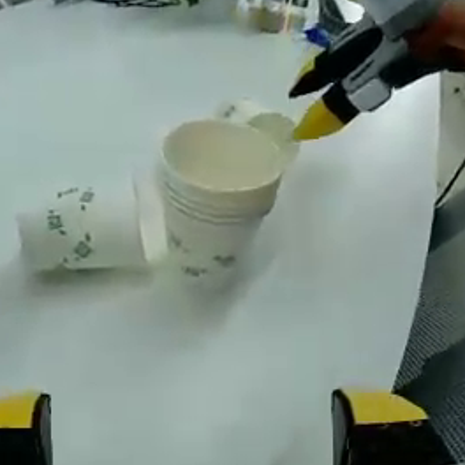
Question: If a sheet slid horizontally across the camera's lens and covered the white paper cup at pixel (x=85, y=231) before the top cup at pixel (x=222, y=166), which side did it come in from, right or left?
Answer: left

Question: Were the top cup at pixel (x=222, y=166) and the white paper cup at pixel (x=85, y=231) swapped, would the camera then see the white paper cup at pixel (x=85, y=231) to the right or left of the top cup at pixel (x=222, y=166)?
Answer: right

